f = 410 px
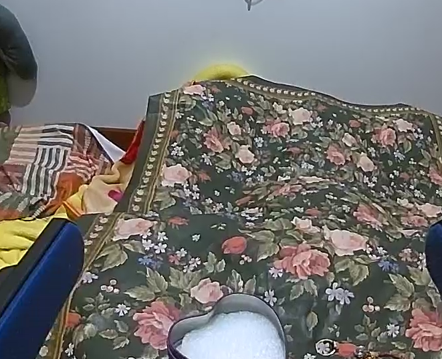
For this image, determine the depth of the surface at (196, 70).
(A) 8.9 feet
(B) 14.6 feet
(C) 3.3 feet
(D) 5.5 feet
(D) 5.5 feet
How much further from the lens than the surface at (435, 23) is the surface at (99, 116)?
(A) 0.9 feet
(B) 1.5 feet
(A) 0.9 feet
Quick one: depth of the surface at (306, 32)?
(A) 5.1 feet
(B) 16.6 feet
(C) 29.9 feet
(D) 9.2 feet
(A) 5.1 feet
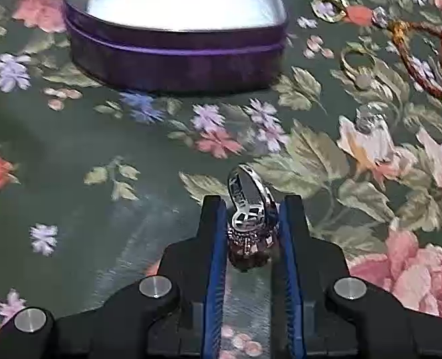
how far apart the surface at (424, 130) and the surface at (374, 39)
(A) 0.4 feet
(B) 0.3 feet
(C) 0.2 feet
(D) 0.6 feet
(C) 0.2 feet
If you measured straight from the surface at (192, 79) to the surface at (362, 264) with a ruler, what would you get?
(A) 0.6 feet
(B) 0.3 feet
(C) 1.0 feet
(B) 0.3 feet
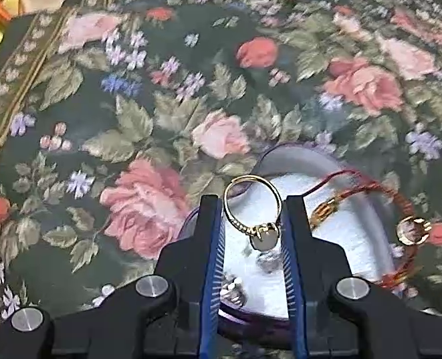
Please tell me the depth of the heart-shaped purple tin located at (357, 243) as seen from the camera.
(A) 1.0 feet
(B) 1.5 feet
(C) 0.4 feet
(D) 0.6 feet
(D) 0.6 feet
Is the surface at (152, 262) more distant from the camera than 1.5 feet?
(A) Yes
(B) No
(B) No
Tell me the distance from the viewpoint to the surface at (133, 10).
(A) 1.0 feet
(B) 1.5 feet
(A) 1.0 feet
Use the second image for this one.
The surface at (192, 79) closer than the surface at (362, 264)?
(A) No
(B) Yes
(A) No
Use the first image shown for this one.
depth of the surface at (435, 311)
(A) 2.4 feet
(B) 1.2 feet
(B) 1.2 feet
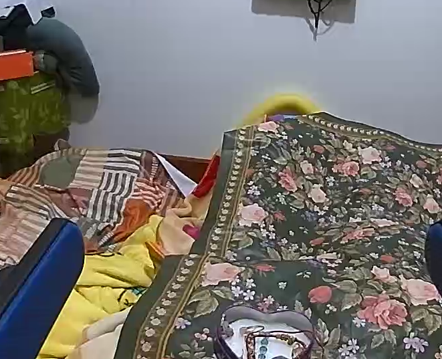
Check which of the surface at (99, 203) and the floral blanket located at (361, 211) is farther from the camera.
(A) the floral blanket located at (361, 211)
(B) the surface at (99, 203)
(B) the surface at (99, 203)
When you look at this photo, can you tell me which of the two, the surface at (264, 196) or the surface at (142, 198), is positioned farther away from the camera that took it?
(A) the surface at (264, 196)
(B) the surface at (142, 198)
(B) the surface at (142, 198)
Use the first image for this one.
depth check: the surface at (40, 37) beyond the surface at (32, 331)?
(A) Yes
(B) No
(A) Yes
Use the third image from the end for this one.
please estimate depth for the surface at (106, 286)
0.4 feet.
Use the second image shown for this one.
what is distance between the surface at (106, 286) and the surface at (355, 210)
0.3 feet.
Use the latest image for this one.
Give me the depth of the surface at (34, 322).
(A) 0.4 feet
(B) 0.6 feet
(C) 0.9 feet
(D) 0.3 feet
(D) 0.3 feet
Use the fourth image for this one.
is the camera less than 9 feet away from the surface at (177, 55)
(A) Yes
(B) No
(A) Yes
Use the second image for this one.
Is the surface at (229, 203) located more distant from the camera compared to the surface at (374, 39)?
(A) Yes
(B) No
(B) No
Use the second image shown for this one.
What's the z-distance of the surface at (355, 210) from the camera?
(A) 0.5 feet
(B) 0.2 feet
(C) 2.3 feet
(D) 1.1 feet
(A) 0.5 feet
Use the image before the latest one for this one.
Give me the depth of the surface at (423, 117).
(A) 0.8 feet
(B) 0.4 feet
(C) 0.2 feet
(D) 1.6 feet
(A) 0.8 feet
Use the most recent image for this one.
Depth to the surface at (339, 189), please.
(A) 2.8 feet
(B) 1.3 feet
(A) 2.8 feet
